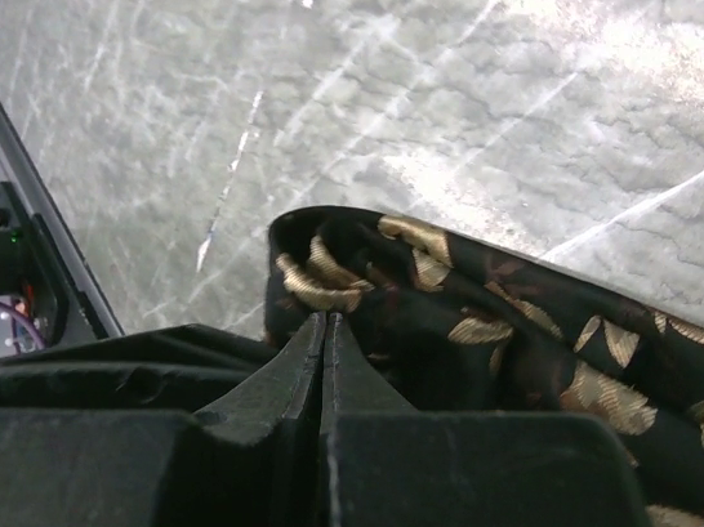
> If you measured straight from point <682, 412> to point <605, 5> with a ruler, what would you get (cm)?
It comes to 10.5 centimeters.
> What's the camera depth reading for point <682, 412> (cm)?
12.2 centimeters or so.
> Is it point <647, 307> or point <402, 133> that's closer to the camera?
Point <647, 307>, I think.
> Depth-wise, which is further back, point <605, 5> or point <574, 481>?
It's point <605, 5>.
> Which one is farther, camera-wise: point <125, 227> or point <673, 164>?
I think point <125, 227>.
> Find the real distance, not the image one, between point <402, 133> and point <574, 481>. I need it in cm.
Somewhere around 16.0 centimeters.
